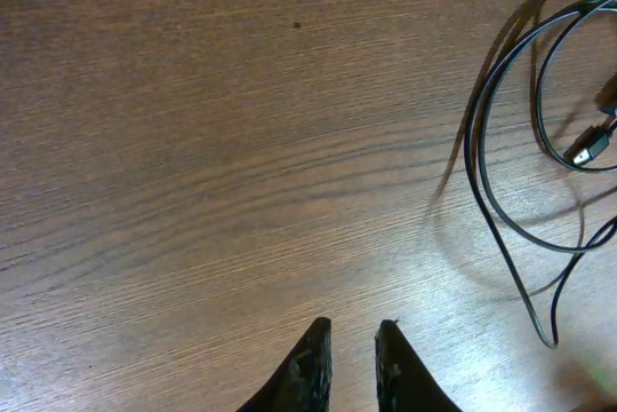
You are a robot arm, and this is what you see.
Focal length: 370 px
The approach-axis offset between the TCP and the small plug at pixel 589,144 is 18 cm.
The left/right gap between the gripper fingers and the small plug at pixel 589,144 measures 16 cm right.
